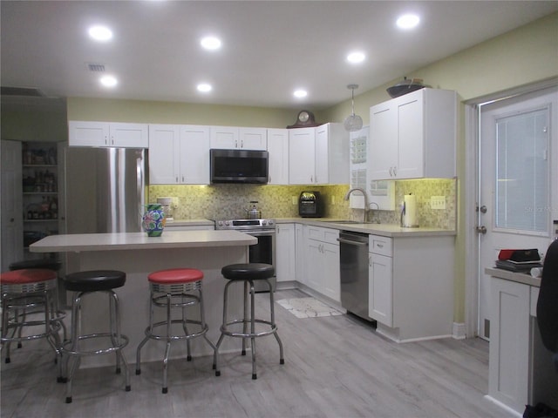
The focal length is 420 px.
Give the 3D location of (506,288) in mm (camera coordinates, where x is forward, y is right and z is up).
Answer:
(2412, 1297, -456)

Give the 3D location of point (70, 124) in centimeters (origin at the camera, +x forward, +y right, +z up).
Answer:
(521, -258, 105)

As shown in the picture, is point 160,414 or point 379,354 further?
point 379,354

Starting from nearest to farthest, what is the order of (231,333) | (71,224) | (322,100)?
(231,333) < (71,224) < (322,100)

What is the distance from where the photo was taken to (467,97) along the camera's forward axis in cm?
360

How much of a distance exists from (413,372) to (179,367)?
66.7 inches

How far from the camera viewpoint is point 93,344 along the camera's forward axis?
3.09m

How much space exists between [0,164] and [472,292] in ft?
21.6

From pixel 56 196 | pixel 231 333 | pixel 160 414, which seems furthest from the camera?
pixel 56 196

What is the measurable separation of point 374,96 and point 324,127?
850 mm

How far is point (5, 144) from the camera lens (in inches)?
252

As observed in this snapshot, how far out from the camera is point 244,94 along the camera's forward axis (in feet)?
17.4

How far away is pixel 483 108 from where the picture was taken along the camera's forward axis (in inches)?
143

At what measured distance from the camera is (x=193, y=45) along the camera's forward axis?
11.6 ft

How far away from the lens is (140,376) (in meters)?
2.94

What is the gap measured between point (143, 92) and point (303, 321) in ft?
10.9

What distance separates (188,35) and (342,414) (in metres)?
2.90

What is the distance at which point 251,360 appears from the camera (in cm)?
319

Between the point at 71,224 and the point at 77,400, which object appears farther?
the point at 71,224

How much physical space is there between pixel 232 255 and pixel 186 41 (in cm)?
178

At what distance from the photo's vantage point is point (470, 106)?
12.1ft

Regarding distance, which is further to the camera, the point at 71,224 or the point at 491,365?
the point at 71,224

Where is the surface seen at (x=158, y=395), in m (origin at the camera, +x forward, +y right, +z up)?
(2.65, -0.76, -1.17)
